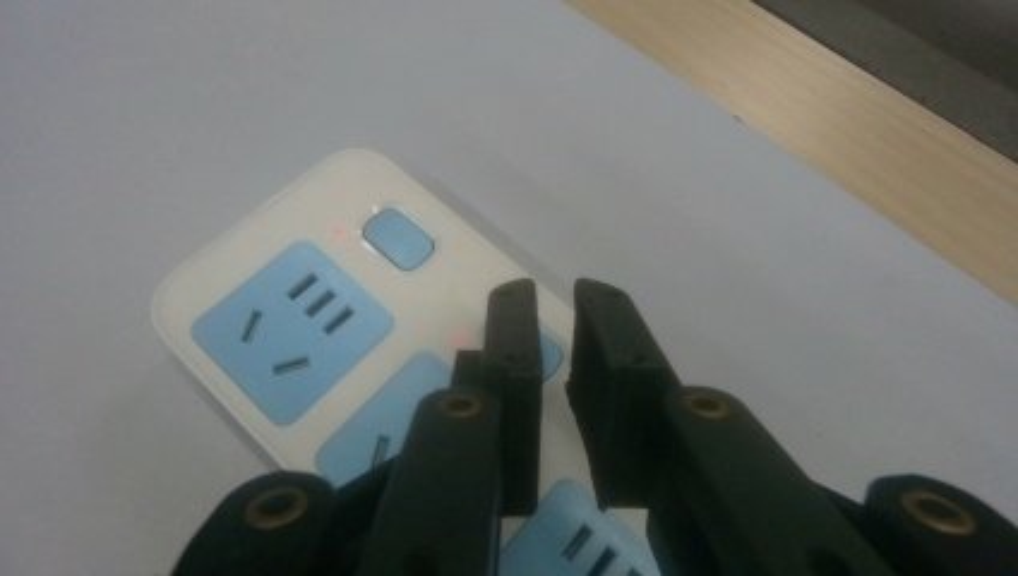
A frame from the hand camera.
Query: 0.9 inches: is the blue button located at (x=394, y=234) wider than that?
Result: no
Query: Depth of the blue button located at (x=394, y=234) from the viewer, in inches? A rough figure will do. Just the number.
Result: 5
